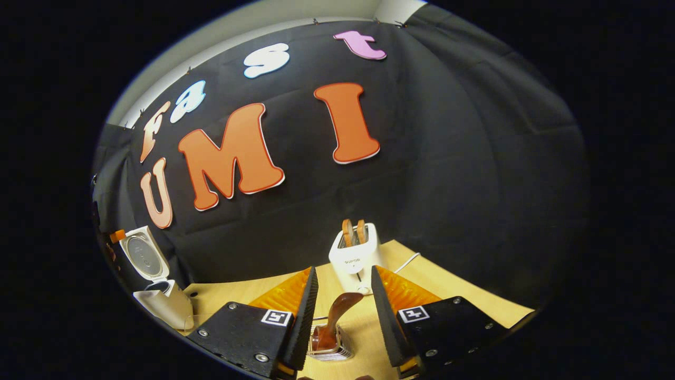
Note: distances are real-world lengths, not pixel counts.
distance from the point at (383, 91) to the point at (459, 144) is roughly 30 cm
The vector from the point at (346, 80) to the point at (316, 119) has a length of 18 cm.
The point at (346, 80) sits 41 cm from the camera.
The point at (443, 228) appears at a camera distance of 50 cm.
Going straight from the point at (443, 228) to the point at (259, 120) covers 70 cm.
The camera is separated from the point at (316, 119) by 41 cm.
